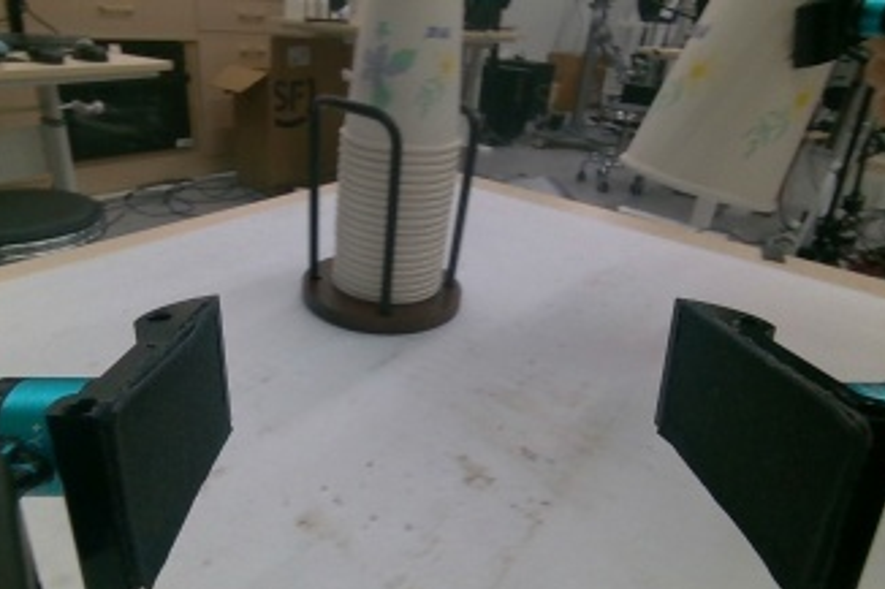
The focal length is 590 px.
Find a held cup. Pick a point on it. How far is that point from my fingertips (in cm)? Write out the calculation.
Where the fingertips would meet: at (444, 358), depth ~ 11.2 cm
Held cup: at (726, 107), depth ~ 24.0 cm
Forward = object depth - fingertip depth = 24.0 - 11.2 = 12.8 cm
Right of the fingertips ~ 12.8 cm
Down from the fingertips ~ -9.6 cm
Total distance = sqrt(forward**2 + right**2 + down**2) = sqrt(12.8**2 + 12.8**2 + (-9.6)**2) = 20.5 cm
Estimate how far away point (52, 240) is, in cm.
104.3
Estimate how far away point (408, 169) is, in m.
0.326
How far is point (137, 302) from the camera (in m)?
0.374
